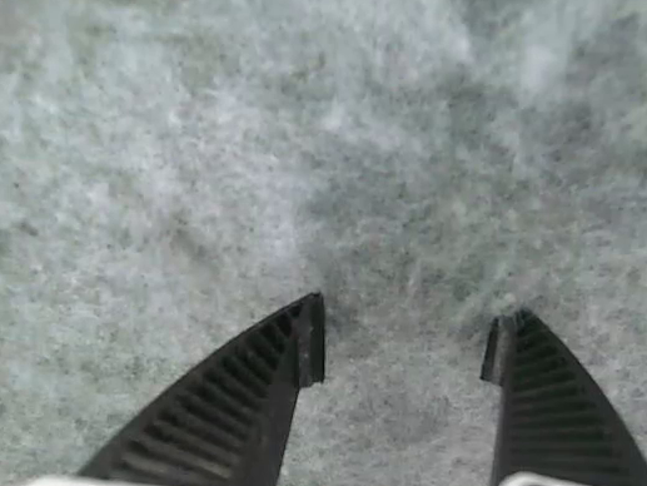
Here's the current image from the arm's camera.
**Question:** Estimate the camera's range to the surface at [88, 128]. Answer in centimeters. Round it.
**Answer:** 11 cm

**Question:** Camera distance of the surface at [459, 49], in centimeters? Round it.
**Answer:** 10 cm

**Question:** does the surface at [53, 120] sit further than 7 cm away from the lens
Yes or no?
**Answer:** yes

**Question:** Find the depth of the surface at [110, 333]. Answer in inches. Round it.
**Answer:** 5 in

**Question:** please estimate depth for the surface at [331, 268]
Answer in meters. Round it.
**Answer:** 0.12 m

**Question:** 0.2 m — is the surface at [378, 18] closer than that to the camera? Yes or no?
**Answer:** yes

